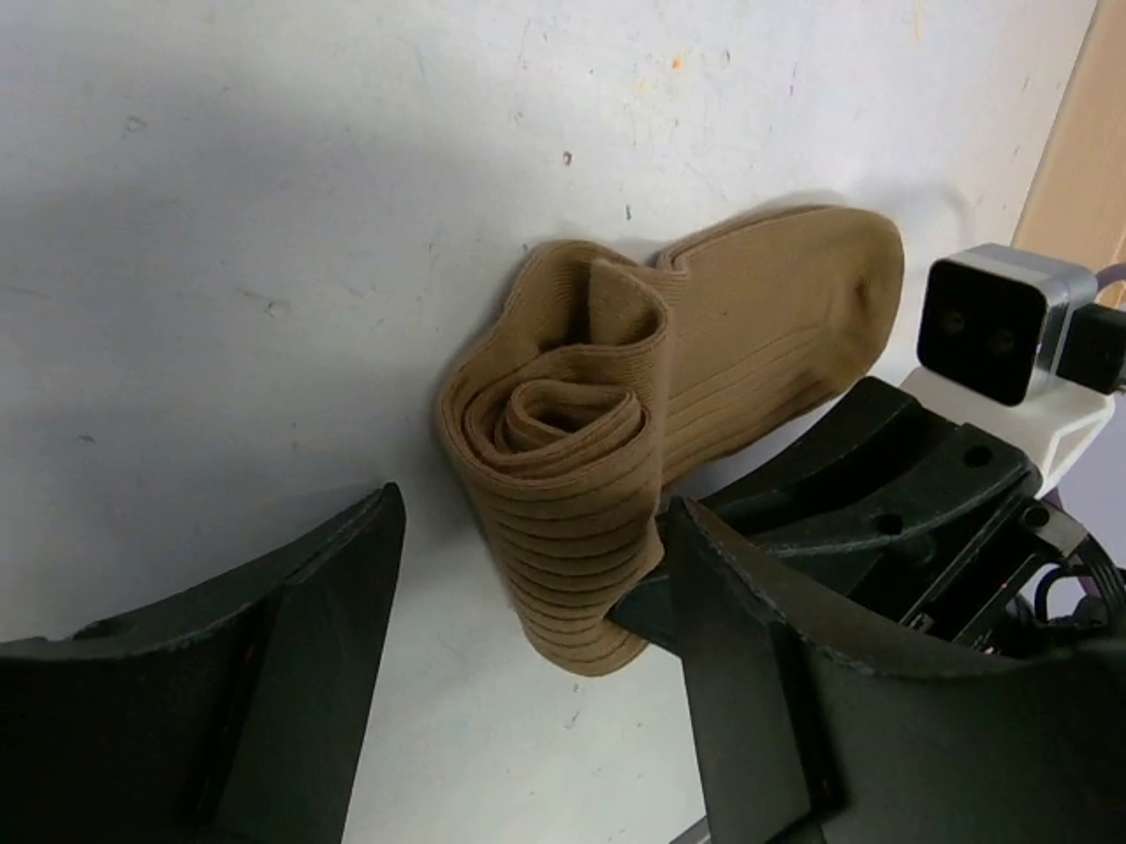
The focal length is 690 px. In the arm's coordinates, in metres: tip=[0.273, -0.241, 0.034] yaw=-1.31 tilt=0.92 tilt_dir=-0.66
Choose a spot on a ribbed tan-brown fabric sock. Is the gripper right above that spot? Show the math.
Ribbed tan-brown fabric sock: pixel (620, 373)
Going straight down, the gripper lands at: (533, 508)
Gap right in the picture ≈ 0.026 m
Gap up in the picture ≈ 0.025 m
Picture right, in the arm's axes = (cos(yaw), sin(yaw)) = (cos(-1.31), sin(-1.31)) = (0.258, -0.966)
Picture up, in the arm's axes = (-sin(yaw), cos(yaw)) = (0.966, 0.258)
Move = gap right · picture right + gap up · picture up = 0.026 · (0.258, -0.966) + 0.025 · (0.966, 0.258) = (0.031, -0.019) m
New position = tip + move = (0.273, -0.241) + (0.031, -0.019) = (0.304, -0.260) m
Length of the move = √(0.031² + (-0.019)²) = 0.036 m
Lined up (within 0.02 m)? 0.036 ≥ 0.02, so no
